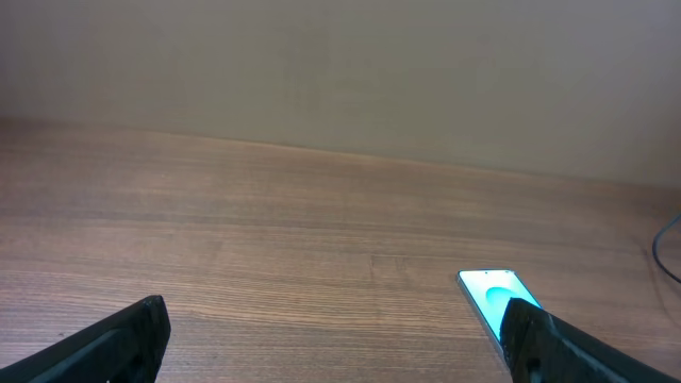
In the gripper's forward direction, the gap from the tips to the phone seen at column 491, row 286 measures 20.8 cm.
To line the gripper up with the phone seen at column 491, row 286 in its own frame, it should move 15.7 cm right and 17.4 cm down.
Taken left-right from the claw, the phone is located 15.7 cm right.
